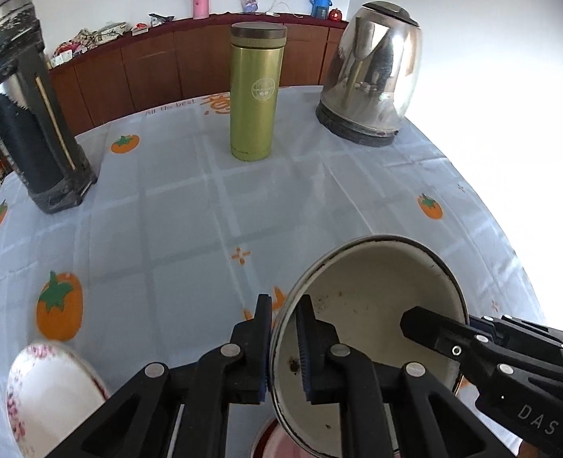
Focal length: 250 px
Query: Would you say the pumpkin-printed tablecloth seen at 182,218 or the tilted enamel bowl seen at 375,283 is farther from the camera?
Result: The pumpkin-printed tablecloth
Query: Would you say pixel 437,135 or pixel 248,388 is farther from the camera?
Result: Pixel 437,135
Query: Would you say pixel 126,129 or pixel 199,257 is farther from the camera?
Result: Pixel 126,129
